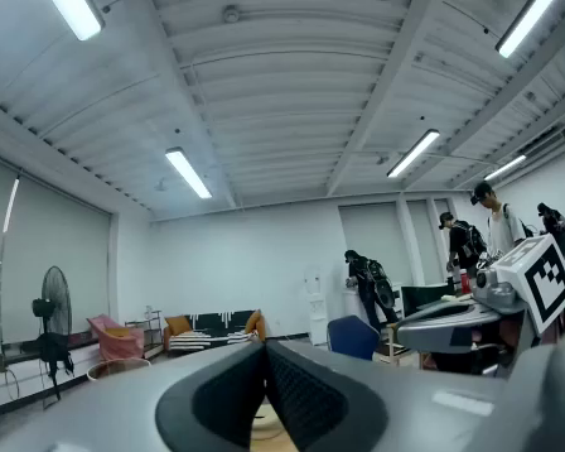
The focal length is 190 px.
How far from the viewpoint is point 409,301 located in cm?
315.7

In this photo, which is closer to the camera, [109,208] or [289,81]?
[289,81]

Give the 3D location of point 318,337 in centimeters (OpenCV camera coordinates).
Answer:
(64.3, 188.1, 287.8)

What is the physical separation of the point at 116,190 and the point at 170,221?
1405 mm

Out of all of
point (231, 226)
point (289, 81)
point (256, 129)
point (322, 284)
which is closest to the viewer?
point (289, 81)

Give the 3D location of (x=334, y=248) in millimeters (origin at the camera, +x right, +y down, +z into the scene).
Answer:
(1100, 449, 3909)

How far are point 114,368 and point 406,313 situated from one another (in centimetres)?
461.6

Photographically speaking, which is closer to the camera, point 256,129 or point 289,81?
point 289,81

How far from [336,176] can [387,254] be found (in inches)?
87.94

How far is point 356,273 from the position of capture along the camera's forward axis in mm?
3053

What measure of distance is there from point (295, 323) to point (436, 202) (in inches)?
194.88

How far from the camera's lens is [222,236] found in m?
3.846

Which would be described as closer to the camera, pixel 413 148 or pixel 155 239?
pixel 413 148

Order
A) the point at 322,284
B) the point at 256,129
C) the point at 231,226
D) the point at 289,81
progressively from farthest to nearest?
1. the point at 231,226
2. the point at 322,284
3. the point at 256,129
4. the point at 289,81

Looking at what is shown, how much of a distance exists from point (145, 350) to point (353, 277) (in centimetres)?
383.2

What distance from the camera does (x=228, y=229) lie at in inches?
153.67

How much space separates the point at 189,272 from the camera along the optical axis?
3.559 meters

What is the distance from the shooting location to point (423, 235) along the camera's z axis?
14.041 ft

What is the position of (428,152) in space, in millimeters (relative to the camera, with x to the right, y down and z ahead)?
(2644, -1389, 2977)

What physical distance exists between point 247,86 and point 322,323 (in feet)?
11.287

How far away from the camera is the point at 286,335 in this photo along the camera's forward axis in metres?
3.316

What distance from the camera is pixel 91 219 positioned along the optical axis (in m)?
2.240

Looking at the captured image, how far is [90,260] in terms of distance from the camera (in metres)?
2.084
